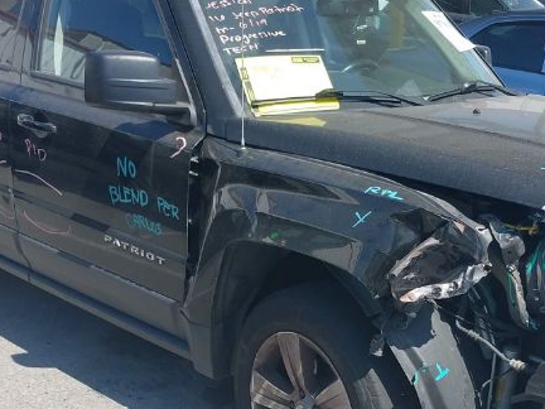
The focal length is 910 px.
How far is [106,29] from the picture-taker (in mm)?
3883

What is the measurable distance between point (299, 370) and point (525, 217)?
0.94 m

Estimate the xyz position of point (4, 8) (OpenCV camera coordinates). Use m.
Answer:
(-1.29, -0.94, 4.44)

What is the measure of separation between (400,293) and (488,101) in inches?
63.7

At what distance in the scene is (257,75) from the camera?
11.4 feet

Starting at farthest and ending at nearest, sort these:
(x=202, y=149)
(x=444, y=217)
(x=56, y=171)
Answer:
(x=56, y=171)
(x=202, y=149)
(x=444, y=217)

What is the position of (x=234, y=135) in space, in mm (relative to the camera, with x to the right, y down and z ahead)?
(-137, -246, 3272)

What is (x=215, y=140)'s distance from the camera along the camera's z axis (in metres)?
3.31

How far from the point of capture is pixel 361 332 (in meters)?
2.82

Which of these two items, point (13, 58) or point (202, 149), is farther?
point (13, 58)

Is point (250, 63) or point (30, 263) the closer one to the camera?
point (250, 63)

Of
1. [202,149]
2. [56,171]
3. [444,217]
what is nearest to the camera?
[444,217]

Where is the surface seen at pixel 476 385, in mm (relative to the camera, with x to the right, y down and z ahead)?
(606, 538, 2663)

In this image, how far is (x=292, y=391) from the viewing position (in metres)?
3.13

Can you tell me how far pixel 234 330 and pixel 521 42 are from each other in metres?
5.30

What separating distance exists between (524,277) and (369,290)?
45 centimetres

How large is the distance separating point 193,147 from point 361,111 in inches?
25.9

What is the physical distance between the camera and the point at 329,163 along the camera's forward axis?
2997mm

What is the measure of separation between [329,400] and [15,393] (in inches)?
74.2

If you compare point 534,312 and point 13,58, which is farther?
point 13,58

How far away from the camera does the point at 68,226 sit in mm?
4002

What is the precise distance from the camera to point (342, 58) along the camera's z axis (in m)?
3.76

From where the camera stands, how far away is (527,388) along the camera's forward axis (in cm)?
254
